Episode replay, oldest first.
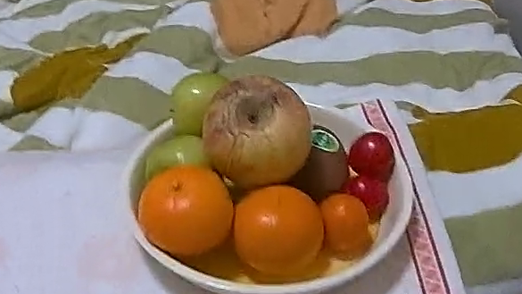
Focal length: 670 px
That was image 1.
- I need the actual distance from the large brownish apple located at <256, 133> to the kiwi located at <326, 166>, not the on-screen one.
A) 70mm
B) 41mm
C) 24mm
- A)
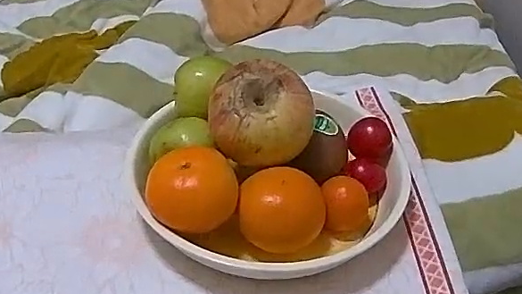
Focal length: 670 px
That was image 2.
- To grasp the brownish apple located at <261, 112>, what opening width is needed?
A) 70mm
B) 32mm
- A)
